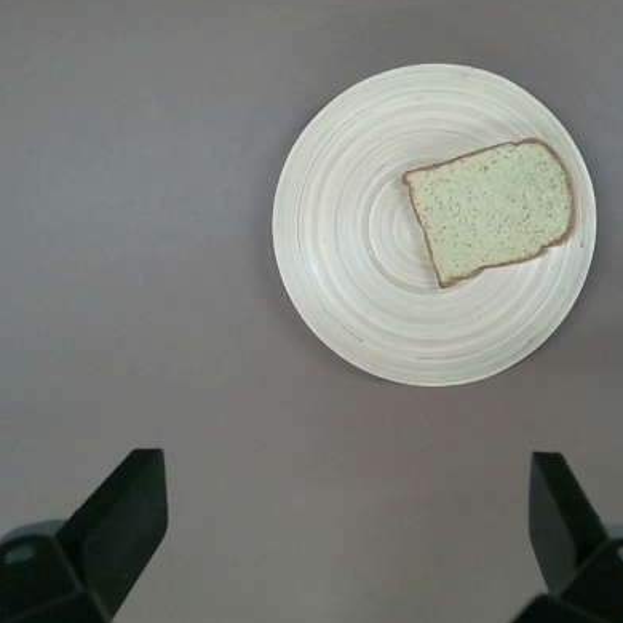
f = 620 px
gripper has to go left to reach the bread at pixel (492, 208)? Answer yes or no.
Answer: no
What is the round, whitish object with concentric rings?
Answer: A plate
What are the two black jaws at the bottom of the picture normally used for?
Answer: Gripping and picking things up
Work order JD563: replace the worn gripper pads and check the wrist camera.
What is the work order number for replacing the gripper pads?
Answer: JD563
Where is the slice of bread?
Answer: The slice of bread is on the round, pale plate.
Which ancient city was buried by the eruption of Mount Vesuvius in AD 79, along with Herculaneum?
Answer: Pompeii
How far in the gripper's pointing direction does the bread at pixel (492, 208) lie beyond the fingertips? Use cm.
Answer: Around 42.2 centimeters forward.
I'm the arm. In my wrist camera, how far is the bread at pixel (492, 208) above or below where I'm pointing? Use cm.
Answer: Looks like 6.8 centimeters up.
